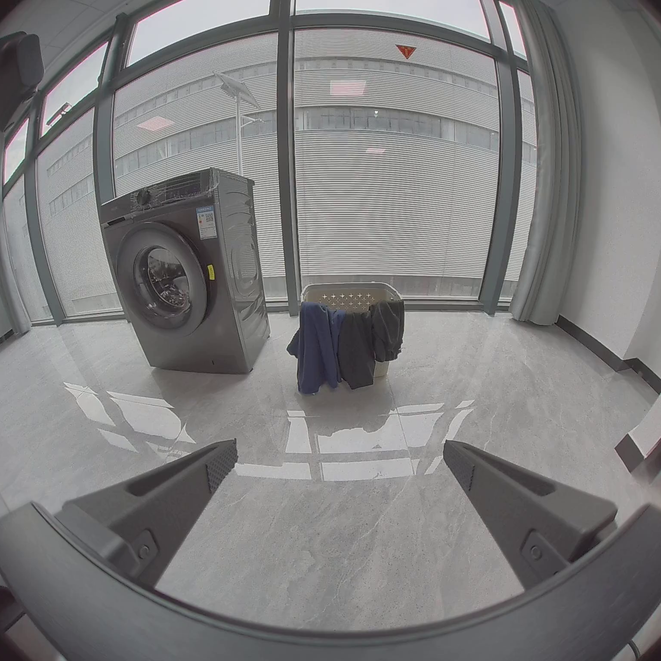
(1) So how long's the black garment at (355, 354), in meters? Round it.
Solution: 0.28 m
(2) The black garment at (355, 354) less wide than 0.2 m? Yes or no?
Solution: yes
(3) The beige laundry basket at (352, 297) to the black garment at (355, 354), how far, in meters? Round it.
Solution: 0.33 m
